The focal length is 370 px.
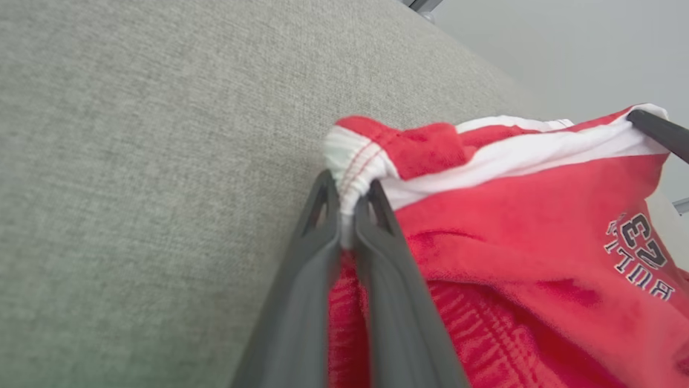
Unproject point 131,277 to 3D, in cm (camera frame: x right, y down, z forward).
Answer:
(-5.3, 2.1, 9.4)

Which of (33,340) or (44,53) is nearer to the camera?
(33,340)

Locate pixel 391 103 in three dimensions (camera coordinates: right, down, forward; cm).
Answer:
(2.4, -4.6, 18.2)

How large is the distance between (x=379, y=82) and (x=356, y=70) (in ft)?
0.049

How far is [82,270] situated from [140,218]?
0.017 m

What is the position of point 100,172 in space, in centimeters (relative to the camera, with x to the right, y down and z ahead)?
(-6.5, -0.6, 9.8)

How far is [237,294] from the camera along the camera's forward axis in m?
0.106

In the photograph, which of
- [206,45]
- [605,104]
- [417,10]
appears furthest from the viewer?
[605,104]

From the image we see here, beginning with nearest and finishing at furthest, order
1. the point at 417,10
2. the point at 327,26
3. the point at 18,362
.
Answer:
the point at 18,362, the point at 327,26, the point at 417,10

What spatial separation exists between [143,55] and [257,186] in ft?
0.189

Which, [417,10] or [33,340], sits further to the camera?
[417,10]

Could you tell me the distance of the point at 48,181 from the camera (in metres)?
0.090

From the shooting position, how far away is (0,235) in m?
0.082

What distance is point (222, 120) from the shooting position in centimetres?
12.4

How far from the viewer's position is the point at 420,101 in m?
0.198

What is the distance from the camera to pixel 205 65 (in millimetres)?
129

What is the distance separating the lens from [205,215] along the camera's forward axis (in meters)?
0.109

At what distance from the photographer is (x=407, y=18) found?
0.816 ft

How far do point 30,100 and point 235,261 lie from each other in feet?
0.229

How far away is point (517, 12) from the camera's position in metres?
0.549

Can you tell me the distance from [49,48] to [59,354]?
0.083 m

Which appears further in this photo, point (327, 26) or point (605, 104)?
point (605, 104)
